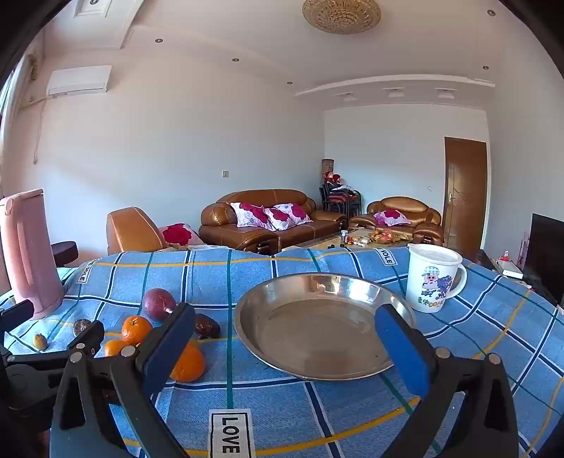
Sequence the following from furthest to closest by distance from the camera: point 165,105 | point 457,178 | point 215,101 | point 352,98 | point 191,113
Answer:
point 352,98, point 457,178, point 215,101, point 191,113, point 165,105

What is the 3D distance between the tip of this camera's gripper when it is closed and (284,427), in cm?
12.0

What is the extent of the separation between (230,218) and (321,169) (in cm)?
277.0

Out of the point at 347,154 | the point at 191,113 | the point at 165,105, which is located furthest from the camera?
the point at 347,154

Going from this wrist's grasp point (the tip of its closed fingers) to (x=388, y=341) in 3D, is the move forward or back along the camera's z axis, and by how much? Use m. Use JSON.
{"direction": "back", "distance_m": 0.042}

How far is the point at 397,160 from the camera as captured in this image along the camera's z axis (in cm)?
354.1

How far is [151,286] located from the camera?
0.320 m

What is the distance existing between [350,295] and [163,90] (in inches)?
115.23

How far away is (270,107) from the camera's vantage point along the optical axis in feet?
10.310

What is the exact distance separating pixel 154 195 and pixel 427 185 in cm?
432.5

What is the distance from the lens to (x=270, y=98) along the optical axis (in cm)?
310.3

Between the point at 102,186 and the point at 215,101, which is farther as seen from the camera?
the point at 215,101

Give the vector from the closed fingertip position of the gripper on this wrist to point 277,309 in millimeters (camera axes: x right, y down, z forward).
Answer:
(-12, 66, 192)

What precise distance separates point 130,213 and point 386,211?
11.284 ft

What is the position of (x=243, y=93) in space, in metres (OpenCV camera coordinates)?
(-0.634, -2.274, 2.700)

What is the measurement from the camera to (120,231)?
1019 mm

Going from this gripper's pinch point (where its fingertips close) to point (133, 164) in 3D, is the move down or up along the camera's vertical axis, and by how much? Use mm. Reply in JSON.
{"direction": "up", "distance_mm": 900}

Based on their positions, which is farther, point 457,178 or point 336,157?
point 336,157

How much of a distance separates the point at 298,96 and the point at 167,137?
274.7 centimetres

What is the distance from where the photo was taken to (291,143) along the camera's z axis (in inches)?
144.70

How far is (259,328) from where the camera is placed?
26.9 cm

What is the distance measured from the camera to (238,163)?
2924 mm

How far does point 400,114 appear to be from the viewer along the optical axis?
328.3 centimetres

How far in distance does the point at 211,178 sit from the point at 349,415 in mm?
2887

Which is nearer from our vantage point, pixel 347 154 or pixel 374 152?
pixel 374 152

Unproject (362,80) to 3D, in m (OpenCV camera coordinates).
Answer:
(1.315, -2.723, 2.705)

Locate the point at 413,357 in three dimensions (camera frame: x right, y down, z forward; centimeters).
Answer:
(4.9, 4.4, 6.4)
